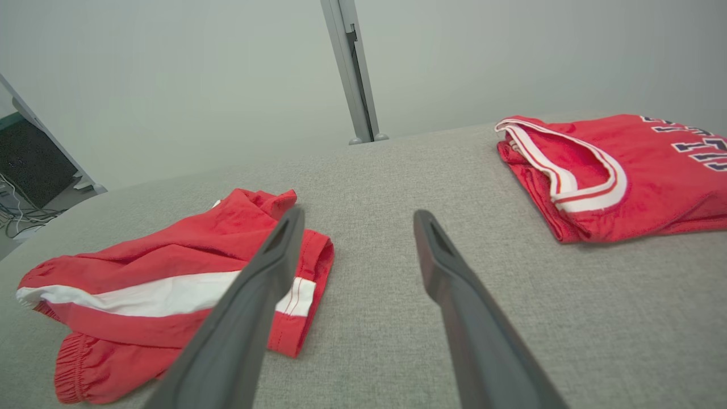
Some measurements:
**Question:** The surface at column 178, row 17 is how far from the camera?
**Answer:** 60.4cm

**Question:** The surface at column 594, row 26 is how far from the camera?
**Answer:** 52.6cm

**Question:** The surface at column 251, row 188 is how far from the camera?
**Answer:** 39.0cm

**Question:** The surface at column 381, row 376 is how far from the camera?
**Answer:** 17.1cm

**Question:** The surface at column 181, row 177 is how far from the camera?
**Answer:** 50.5cm

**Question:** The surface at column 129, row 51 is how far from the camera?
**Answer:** 66.3cm

